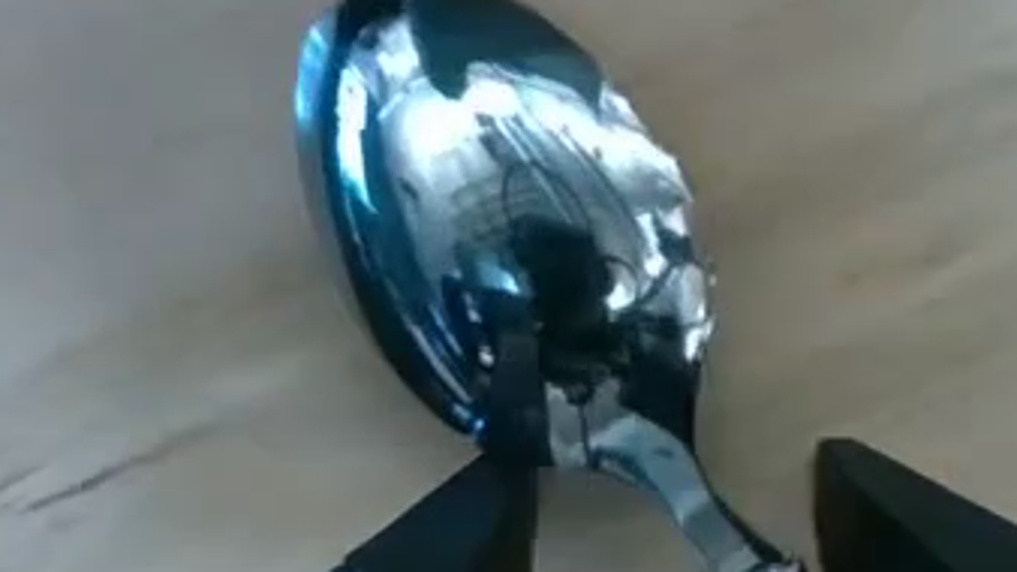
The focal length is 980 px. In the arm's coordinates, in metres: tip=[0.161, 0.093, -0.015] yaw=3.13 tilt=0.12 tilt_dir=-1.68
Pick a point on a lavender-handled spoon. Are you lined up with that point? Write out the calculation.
Lavender-handled spoon: pixel (528, 224)
Spot straight below the gripper: (683, 488)
Gap right in the image: about -0.016 m
Gap up in the image: about 0.031 m
Image right, in the arm's axes = (cos(yaw), sin(yaw)) = (cos(3.13), sin(3.13)) = (-1.000, 0.012)
Image up, in the arm's axes = (-sin(yaw), cos(yaw)) = (-0.012, -1.000)
Move = gap right * image right + gap up * image up = -0.016 * (-1.000, 0.012) + 0.031 * (-0.012, -1.000) = (0.016, -0.031) m
Target = tip + move = (0.161, 0.093) + (0.016, -0.031) = (0.177, 0.062) m
Length of the move = sqrt(0.016^2 + (-0.031)^2) = 0.035 m
Lined up (within 0.02 m)? 0.035 >= 0.02, so no
